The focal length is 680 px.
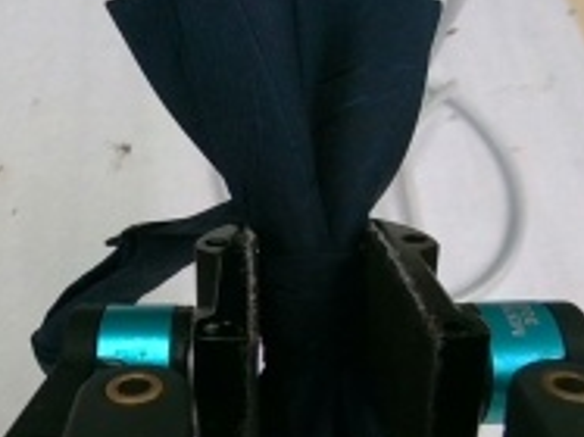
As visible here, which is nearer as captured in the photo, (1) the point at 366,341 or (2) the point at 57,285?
(1) the point at 366,341

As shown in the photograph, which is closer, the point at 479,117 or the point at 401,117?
the point at 401,117

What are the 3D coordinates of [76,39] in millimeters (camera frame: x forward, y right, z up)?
(307, -98, 82)

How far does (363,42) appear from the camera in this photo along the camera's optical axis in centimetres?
9.3

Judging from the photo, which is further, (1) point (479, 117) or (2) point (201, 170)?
(1) point (479, 117)

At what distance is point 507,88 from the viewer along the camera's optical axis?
353 mm

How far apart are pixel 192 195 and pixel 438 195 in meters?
0.109

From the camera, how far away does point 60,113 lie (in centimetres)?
28.3

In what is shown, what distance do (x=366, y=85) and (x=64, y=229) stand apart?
0.189m

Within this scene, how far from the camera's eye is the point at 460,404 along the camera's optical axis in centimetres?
7.6

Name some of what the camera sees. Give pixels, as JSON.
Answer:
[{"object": "navy bow tie", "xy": [288, 70]}]

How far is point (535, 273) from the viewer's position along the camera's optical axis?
0.966 ft

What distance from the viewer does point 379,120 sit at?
94 millimetres

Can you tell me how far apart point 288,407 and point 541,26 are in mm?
351

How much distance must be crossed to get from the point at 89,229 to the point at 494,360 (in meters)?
0.206

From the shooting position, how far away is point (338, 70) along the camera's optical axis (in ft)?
0.308

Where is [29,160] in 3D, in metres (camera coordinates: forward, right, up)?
(0.267, -0.105, 0.023)

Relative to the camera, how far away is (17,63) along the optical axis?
292 mm
